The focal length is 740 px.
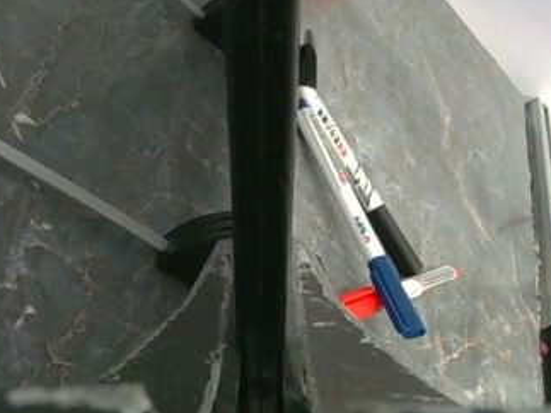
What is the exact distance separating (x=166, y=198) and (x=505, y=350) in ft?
0.871

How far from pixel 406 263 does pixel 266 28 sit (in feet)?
1.169

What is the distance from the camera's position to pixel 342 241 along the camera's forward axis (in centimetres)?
38.1

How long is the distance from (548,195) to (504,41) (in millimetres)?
220

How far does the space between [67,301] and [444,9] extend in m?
0.603

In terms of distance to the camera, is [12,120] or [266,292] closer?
[266,292]

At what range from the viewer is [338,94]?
1.516ft

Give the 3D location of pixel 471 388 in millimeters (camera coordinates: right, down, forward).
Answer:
(106, 98, 407)

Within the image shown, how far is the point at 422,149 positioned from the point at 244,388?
0.457 metres

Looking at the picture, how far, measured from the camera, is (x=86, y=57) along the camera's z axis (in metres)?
0.302

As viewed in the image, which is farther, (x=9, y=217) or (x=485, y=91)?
(x=485, y=91)

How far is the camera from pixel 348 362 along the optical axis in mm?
87

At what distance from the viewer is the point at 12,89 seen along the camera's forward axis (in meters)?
0.264

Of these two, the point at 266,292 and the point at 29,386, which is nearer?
the point at 266,292

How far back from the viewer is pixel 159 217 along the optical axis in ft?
0.950

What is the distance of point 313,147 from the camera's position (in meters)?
0.390

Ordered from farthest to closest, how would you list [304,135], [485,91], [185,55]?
[485,91]
[304,135]
[185,55]

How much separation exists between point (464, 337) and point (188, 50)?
0.738 ft

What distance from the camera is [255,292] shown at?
0.082 metres

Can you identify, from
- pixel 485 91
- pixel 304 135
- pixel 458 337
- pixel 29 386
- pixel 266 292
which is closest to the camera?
pixel 266 292

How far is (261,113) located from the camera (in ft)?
0.218

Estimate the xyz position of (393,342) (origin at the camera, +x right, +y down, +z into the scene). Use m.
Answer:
(0.058, 0.067, 0.371)

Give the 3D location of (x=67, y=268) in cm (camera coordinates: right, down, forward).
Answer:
(-6.9, 2.0, 24.5)
